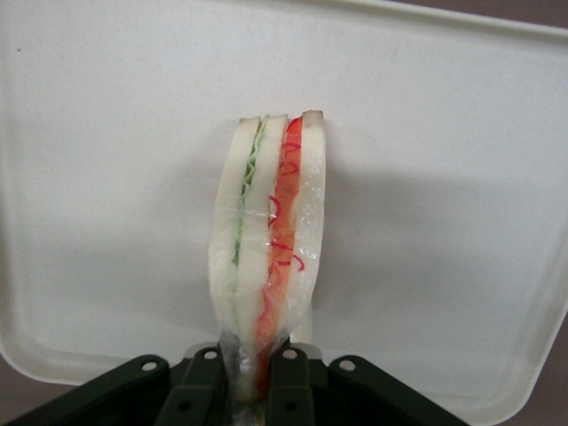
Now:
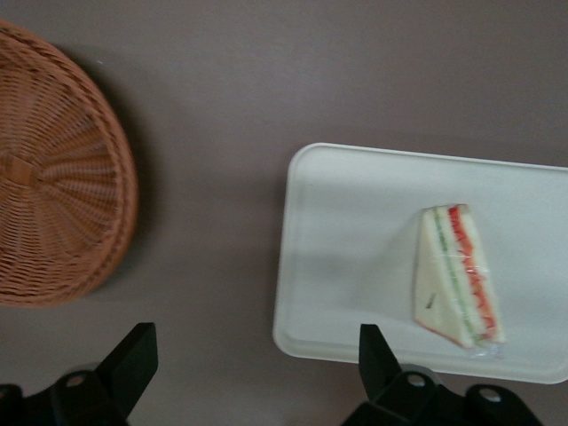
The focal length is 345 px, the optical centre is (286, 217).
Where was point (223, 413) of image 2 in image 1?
out of view
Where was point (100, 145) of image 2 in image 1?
out of view
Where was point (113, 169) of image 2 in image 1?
out of view
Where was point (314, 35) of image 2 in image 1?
out of view
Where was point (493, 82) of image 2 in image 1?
out of view
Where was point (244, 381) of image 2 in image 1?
out of view
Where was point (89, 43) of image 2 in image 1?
out of view
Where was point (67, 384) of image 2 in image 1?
on the gripper
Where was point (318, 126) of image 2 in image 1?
out of view
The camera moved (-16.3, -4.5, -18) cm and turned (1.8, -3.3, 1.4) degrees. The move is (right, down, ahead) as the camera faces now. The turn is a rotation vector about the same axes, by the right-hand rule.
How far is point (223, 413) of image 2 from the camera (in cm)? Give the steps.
Same point in image 1: out of view, so can't triangulate
Depth by eye ≈ 47.4 cm
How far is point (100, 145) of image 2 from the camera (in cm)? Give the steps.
Same point in image 1: out of view, so can't triangulate
Depth by eye ≈ 36.7 cm
